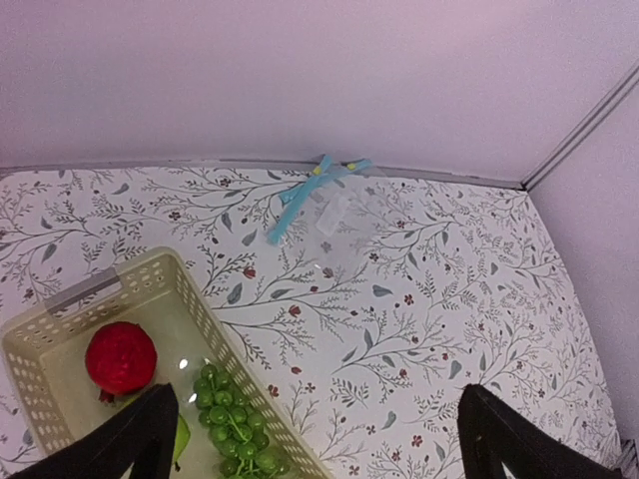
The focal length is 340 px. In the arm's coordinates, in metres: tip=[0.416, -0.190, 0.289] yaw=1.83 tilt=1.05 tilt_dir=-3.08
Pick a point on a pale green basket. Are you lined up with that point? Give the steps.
Pale green basket: pixel (158, 296)
Where the gripper would land if lowered straight down: (236, 419)
Error right in the picture ≈ -0.100 m
Error up in the picture ≈ 0.130 m
Picture right, in the arm's axes = (cos(yaw), sin(yaw)) = (cos(1.83), sin(1.83)) = (-0.256, 0.967)
Picture up, in the arm's axes = (-sin(yaw), cos(yaw)) = (-0.967, -0.256)
Move = error right × picture right + error up × picture up = -0.100 × (-0.256, 0.967) + 0.130 × (-0.967, -0.256) = (-0.100, -0.130) m
Goal = tip + move = (0.416, -0.190) + (-0.100, -0.130) = (0.316, -0.320) m
Distance to move = √((-0.100)² + (-0.130)²) = 0.164 m
Lined up (within 0.02 m)? 0.164 ≥ 0.02, so no
